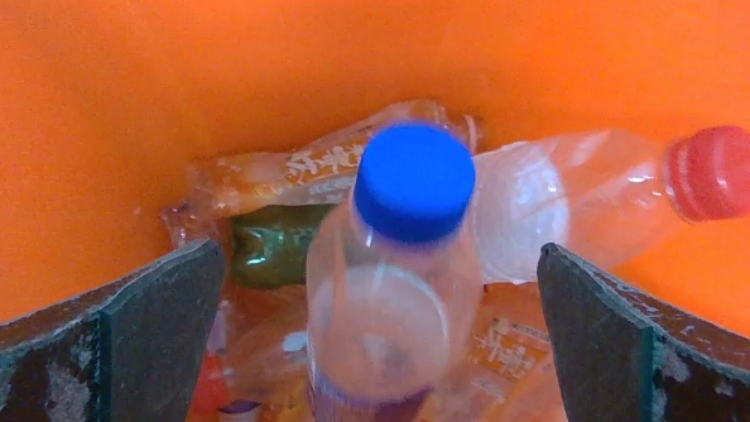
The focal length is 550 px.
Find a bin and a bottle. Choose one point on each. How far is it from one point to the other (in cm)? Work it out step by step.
Bin: at (125, 27), depth ≈ 24.9 cm
Bottle: at (594, 191), depth ≈ 23.6 cm
Offset in the image plane ≈ 22.4 cm
Depth offset = 24.9 − 23.6 = 1.3 cm
Total distance = √(offset in the image plane² + depth offset²) = √(22.4² + 1.3²) = 22.4 cm
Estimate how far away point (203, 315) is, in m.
0.135
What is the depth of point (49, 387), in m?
0.077
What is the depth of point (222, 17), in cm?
26.8
